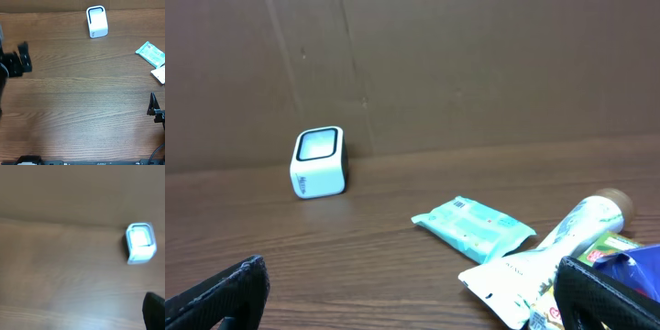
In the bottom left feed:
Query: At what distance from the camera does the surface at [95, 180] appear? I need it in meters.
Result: 0.521m
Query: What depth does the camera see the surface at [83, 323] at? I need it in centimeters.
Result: 46.1cm
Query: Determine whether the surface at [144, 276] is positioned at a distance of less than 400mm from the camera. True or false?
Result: false
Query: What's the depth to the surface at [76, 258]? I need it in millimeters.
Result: 596mm
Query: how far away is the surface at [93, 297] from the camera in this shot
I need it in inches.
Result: 20.2in
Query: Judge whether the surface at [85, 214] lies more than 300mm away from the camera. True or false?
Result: true
